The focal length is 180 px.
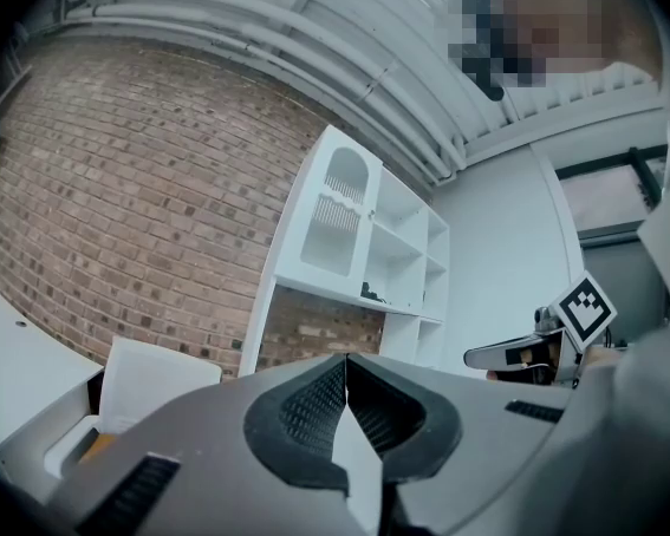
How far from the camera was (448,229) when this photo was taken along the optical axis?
1.091 m

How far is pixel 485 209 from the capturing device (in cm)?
117.6

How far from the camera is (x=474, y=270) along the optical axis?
1.145 meters

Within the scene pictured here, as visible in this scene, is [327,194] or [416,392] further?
[327,194]

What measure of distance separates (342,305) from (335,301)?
0.166ft

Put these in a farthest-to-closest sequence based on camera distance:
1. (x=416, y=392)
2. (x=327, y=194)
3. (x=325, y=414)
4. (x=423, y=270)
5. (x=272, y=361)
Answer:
(x=423, y=270)
(x=272, y=361)
(x=327, y=194)
(x=325, y=414)
(x=416, y=392)

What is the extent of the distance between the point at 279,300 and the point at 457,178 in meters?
1.938

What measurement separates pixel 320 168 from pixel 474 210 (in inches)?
56.34

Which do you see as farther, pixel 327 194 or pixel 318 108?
pixel 318 108

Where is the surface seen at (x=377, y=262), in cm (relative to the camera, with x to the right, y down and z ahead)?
(24.7, -3.1, 101.5)

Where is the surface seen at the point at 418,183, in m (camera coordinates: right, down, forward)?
(0.828, -0.848, 1.571)

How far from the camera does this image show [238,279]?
0.697 meters

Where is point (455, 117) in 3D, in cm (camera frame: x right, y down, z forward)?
(105.2, -135.4, 110.4)

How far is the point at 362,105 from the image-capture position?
0.999m

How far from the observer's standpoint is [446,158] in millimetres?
1282

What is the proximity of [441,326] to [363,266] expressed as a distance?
71.3cm

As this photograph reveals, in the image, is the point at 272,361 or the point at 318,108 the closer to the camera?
the point at 272,361

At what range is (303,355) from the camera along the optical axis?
0.805m

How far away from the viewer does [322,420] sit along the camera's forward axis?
0.256 ft

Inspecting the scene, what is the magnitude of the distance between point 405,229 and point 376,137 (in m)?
0.889

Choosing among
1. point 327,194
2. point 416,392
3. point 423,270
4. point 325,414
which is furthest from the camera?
point 423,270

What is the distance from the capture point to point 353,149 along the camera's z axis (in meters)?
0.671

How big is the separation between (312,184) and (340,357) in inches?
22.20
